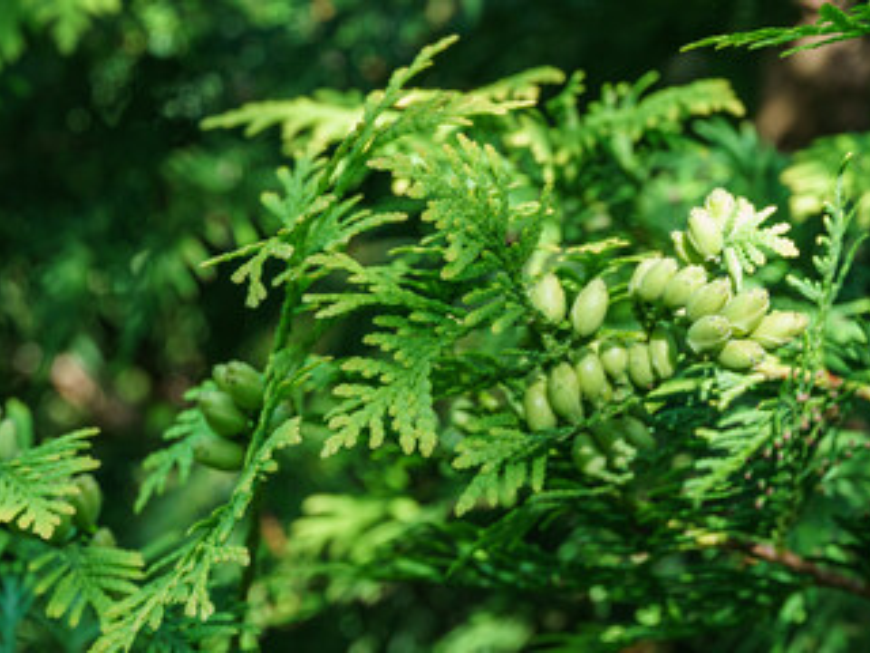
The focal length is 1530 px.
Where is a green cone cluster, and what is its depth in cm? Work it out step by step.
Pixel: (708, 319)
Endpoints: (629, 295), (797, 333)
Apparent size = sqrt((797 - 629)**2 + (333 - 295)**2) = 172 px
Physical size ~ 3.6 cm
Depth = focal length * physical size / apparent size = 1530 * 3.6 / 172 = 32.0 cm
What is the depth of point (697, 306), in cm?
31.7
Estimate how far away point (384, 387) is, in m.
0.32
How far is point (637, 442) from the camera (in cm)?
33.6
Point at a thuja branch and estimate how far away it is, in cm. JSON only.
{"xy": [863, 393], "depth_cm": 33.6}
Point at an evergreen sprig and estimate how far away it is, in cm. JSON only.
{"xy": [20, 485], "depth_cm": 33.5}
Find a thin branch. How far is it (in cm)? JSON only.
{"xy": [849, 586], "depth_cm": 37.3}
